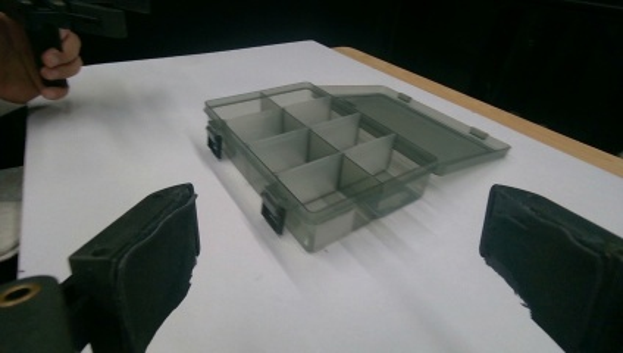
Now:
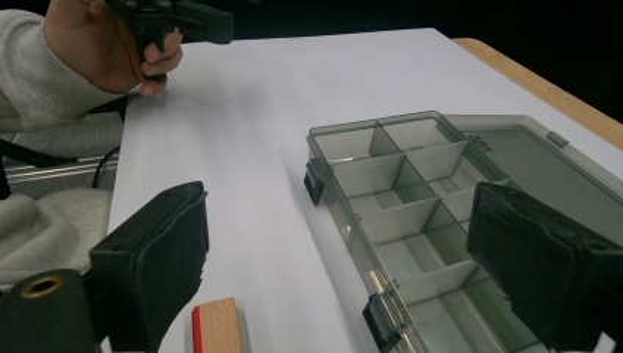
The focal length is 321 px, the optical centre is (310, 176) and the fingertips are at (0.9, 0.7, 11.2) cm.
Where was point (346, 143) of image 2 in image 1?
[239, 110]
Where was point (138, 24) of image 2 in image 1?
[35, 20]
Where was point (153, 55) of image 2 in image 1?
[52, 59]
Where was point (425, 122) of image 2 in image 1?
[302, 92]
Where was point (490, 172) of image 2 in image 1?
[357, 117]
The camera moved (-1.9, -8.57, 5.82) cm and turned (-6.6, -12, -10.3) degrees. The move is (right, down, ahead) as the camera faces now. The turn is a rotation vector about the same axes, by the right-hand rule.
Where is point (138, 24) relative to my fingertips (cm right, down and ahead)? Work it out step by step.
Match in image 1: (35, 20)
Lens distortion: small
Corrected for the turn = (35, 20) rotated by (6.6, 12, 10.3) degrees = (153, -42)
Shift in y = -42 - 24 = -66 px
Pixels from centre = -42 - 176 = -218 px
Depth = (focal length * move down - pixels from centre * move ahead) / shift = (321 * (-8.57) - (-218) * 5.82) / (-66) = (-2750.97 - (-1268.76)) / (-66) = -1482.21 / (-66) = 22.5 cm
Right of the camera ~ -12.3 cm
Down from the camera ~ -10.7 cm
From the fingertips = (right, down, depth) - fingertips = (-12.3, -10.7, 22.5) - (0.9, 0.7, 11.2) = (-13.2, -11.4, 11.3) cm
Between the fingers? no
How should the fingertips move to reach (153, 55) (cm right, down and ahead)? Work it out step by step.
Match in image 1: (52, 59)
Lens distortion: small
Corrected for the turn = (52, 59) rotated by (6.6, 12, 10.3) degrees = (163, -3)
Shift in y = -3 - 55 = -58 px
Pixels from centre = -3 - 176 = -179 px
Depth = (focal length * move down - pixels from centre * move ahead) / shift = (321 * (-8.57) - (-179) * 5.82) / (-58) = (-2750.97 - (-1041.78)) / (-58) = -1709.19 / (-58) = 29.5 cm
Right of the camera ~ -14.6 cm
Down from the camera ~ -11.2 cm
From the fingertips = (right, down, depth) - fingertips = (-14.6, -11.2, 29.5) - (0.9, 0.7, 11.2) = (-15.5, -11.9, 18.3) cm
Between the fingers? no
